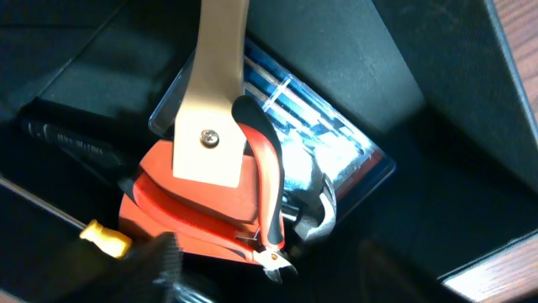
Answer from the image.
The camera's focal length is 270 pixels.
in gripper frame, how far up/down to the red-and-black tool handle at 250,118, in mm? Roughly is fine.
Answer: Move the gripper 34 millimeters up.
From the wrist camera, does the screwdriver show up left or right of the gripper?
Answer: Left.
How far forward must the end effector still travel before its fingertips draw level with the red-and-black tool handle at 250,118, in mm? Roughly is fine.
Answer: 38 millimeters in the pointing direction.
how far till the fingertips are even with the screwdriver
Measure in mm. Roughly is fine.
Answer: 38 millimeters or so.
